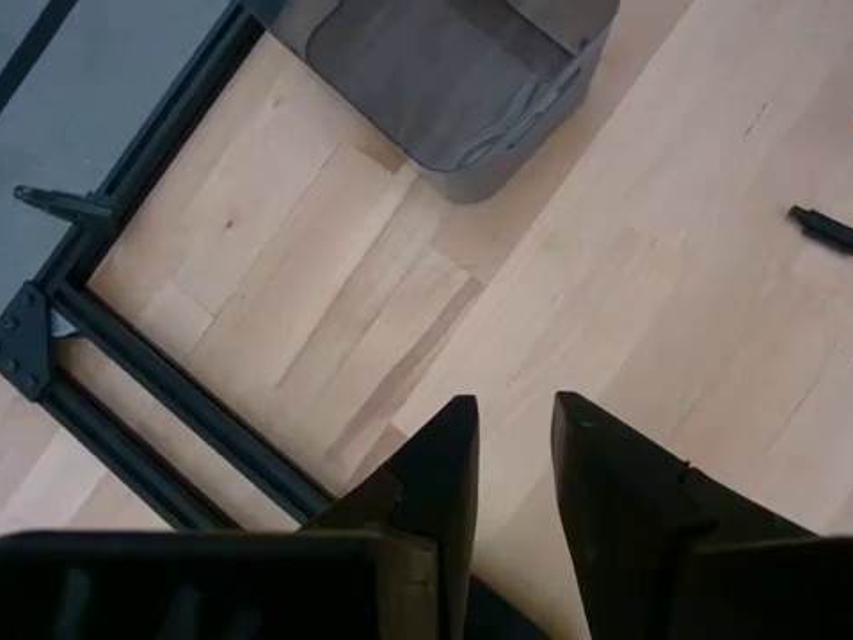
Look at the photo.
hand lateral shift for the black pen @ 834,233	20.4 cm to the right
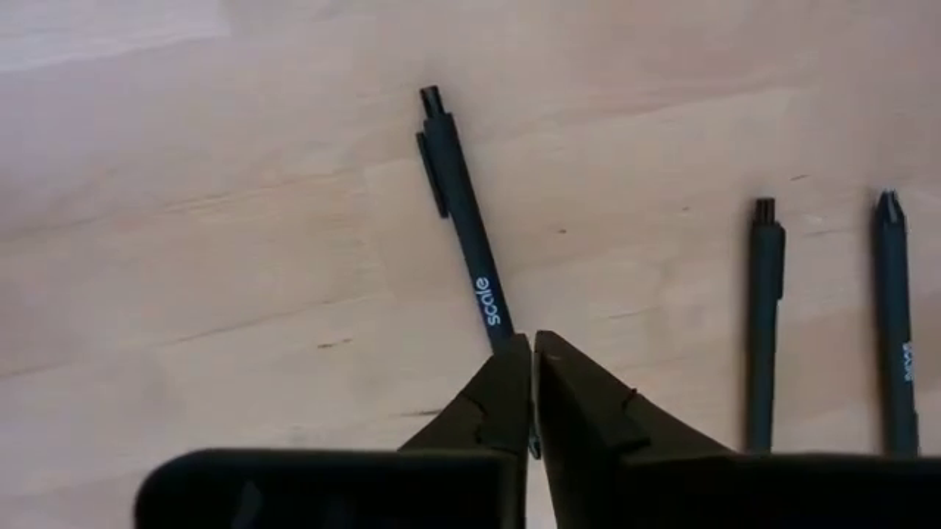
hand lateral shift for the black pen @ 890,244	15.4 cm to the right
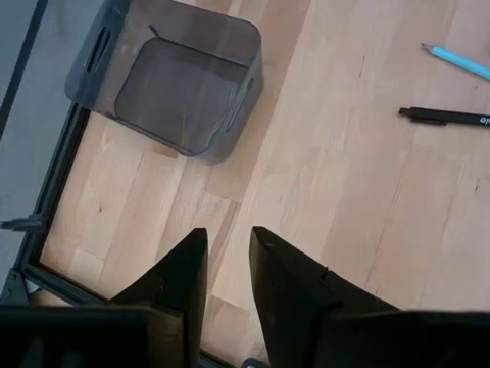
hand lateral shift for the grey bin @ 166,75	5.0 cm to the left
